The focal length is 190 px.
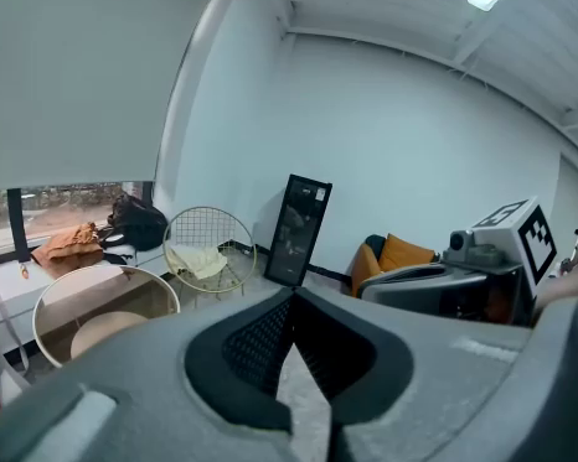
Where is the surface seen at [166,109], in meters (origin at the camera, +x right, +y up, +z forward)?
(-0.866, 0.803, 0.996)

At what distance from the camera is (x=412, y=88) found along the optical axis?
1412 mm

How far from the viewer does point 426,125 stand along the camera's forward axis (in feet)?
4.918

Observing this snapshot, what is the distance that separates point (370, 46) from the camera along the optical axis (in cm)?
136.5

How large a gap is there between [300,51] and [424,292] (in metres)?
2.551

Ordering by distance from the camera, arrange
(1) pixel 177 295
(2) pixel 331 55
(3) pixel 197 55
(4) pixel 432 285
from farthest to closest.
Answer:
(2) pixel 331 55, (1) pixel 177 295, (3) pixel 197 55, (4) pixel 432 285

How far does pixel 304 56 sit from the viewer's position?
156.6 centimetres

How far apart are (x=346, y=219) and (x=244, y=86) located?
5.530ft

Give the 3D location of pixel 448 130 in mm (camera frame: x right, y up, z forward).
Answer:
(1739, 1018, 1445)

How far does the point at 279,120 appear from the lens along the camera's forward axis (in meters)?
1.834

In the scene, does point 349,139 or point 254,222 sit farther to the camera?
point 254,222

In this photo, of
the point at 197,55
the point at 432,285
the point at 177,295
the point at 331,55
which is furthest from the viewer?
the point at 331,55

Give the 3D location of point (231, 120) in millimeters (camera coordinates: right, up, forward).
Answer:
(-521, 952, 1425)

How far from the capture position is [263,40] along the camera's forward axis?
1248mm

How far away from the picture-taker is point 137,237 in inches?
38.65

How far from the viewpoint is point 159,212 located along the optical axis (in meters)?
1.185

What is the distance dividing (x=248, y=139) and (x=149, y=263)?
1478 millimetres

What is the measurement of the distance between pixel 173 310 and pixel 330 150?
73.18 inches

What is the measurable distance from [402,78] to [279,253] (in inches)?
89.90

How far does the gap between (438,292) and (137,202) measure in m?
1.471

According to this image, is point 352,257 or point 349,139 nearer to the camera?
point 349,139

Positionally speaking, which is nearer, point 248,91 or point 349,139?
point 248,91

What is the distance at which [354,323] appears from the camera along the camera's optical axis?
67 mm
